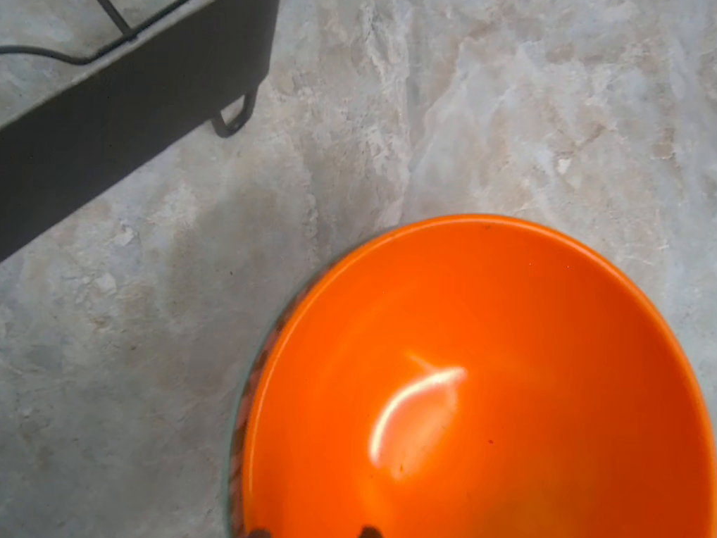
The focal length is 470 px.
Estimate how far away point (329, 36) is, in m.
0.194
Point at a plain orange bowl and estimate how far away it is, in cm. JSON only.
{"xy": [474, 396], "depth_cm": 14.6}
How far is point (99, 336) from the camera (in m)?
0.158
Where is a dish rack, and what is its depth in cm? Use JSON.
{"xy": [79, 134], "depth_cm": 10.8}
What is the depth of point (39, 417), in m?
0.150
